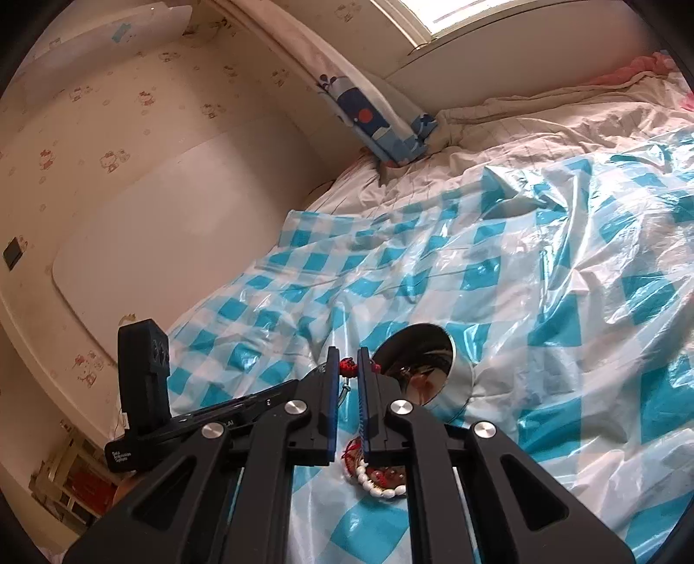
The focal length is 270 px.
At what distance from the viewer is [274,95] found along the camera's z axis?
112.1cm

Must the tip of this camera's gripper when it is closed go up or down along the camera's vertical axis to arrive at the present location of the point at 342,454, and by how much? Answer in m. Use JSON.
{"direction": "down", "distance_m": 0.125}

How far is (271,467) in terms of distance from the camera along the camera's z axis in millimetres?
52

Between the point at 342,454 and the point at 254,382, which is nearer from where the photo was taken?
the point at 342,454

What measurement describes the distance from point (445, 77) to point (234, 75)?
1.09 metres

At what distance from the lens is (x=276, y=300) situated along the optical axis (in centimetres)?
59.9

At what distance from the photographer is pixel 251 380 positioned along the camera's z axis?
1.455 feet

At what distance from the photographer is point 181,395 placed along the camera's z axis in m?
0.42

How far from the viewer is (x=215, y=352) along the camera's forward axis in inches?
19.55

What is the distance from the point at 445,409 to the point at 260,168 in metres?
1.18

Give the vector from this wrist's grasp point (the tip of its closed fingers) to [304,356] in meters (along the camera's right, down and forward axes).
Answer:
(-0.073, 0.072, 0.299)

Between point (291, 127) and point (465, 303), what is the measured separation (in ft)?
4.38

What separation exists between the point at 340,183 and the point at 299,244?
31.8 centimetres

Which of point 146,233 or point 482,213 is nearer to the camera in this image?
point 482,213

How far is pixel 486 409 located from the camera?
0.622 feet

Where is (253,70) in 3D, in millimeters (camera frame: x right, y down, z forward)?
(-527, -1234, 1037)

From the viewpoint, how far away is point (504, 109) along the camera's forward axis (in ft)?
2.12

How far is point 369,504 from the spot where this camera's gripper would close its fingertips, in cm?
14.2

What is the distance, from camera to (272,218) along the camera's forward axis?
42.15 inches

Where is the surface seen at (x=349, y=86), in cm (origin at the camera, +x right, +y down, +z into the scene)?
(0.5, -76.3, 78.3)

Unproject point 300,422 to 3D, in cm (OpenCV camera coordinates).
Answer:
(-1.4, 4.0, 7.3)

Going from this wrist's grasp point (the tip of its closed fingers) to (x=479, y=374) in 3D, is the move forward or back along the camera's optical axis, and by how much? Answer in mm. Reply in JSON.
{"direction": "forward", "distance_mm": 93}

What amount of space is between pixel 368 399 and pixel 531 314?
0.752 feet

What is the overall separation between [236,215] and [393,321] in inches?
33.76

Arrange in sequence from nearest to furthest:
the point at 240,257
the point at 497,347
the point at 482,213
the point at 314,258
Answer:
the point at 497,347
the point at 482,213
the point at 314,258
the point at 240,257

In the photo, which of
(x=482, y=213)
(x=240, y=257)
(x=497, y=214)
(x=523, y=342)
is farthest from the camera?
(x=240, y=257)

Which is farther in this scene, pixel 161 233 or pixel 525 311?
pixel 161 233
